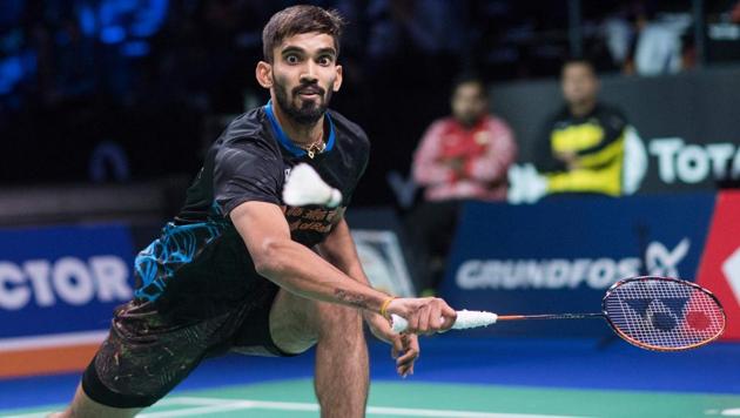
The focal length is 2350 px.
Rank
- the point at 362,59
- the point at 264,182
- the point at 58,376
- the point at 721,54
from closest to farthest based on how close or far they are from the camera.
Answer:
the point at 264,182 < the point at 58,376 < the point at 721,54 < the point at 362,59

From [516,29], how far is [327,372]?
14.8 m

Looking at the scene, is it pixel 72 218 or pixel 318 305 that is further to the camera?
pixel 72 218

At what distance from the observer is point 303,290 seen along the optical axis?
7.03 meters

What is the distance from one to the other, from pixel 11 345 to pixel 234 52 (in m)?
8.37

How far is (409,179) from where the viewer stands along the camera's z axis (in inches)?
838

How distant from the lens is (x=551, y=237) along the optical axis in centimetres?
1673

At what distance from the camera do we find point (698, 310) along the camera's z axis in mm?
8546

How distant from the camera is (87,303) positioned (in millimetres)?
15901

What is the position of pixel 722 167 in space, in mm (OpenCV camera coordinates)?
(2677, -316, 17830)

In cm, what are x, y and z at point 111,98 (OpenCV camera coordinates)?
(-244, -105, 2216)

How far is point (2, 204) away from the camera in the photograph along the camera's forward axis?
19.0m

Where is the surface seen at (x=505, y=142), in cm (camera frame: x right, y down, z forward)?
(101, -49, 1751)

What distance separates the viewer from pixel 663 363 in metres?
14.4

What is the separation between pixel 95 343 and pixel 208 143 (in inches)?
213

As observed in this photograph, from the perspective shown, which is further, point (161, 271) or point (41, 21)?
point (41, 21)

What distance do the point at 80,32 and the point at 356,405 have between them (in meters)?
15.9

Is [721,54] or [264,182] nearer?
[264,182]

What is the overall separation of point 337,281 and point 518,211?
1012cm

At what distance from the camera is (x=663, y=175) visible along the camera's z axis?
18465 mm

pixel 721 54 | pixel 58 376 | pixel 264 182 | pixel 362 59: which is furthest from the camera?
pixel 362 59

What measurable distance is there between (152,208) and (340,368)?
40.3 ft

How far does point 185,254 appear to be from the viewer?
26.7 feet
